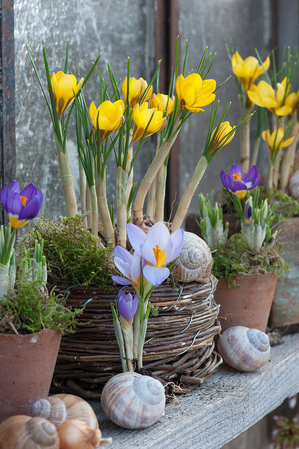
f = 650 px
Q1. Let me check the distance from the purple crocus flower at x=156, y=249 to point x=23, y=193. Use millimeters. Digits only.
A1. 91

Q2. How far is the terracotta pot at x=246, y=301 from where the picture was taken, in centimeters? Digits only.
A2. 55

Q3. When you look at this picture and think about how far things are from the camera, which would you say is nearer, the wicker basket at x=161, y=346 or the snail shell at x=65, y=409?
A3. snail shell

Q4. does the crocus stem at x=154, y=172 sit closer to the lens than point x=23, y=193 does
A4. No

